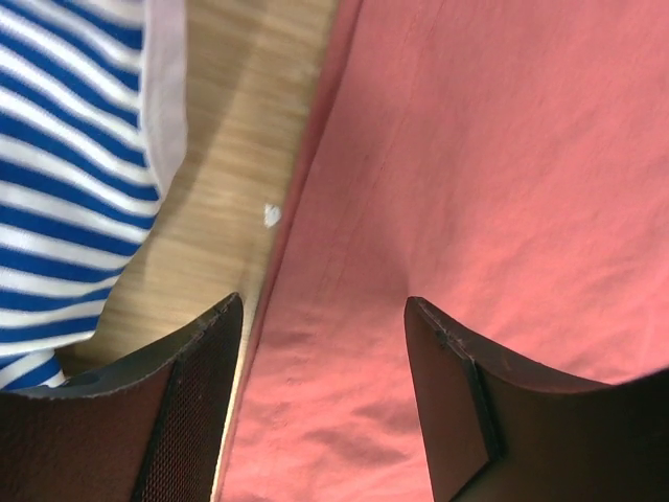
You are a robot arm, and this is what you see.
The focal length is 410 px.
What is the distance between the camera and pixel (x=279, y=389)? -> Approx. 17.0 cm
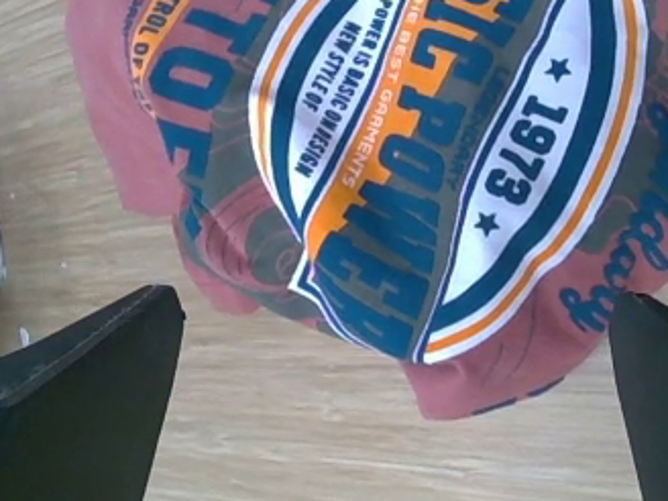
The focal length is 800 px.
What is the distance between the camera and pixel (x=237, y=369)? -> Approx. 39.8 cm
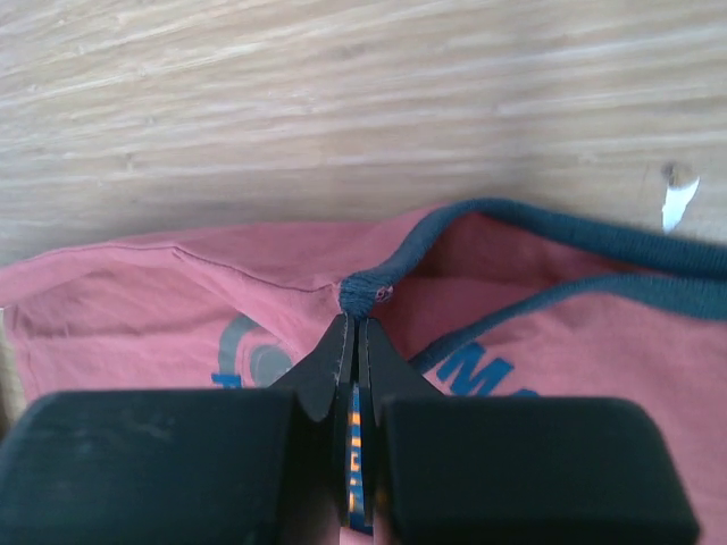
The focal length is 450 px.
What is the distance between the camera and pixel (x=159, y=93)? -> Approx. 27.2 cm
